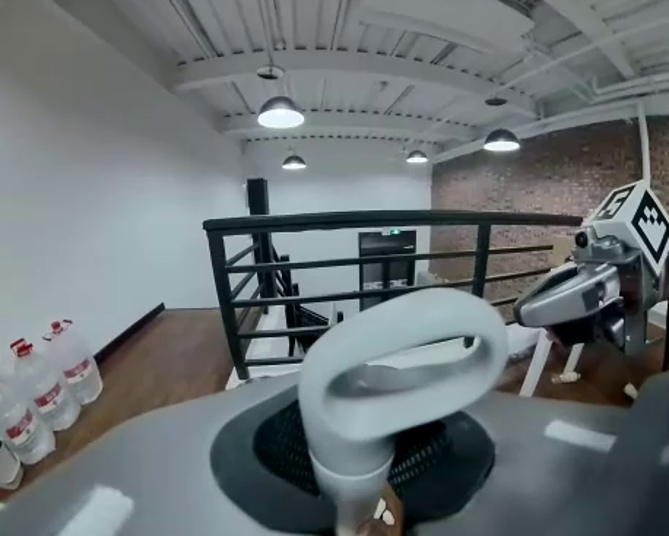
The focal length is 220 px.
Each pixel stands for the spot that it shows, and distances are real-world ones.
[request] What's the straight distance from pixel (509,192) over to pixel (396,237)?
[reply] roughly 3.40 meters
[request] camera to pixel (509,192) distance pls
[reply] roughly 3.56 meters
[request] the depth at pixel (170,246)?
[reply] roughly 2.31 meters
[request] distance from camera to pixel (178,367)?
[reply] roughly 1.28 meters
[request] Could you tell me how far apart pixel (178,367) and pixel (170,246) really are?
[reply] roughly 1.66 meters
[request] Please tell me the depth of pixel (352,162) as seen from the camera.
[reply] roughly 5.60 meters
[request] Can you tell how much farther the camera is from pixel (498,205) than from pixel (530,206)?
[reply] roughly 0.78 meters
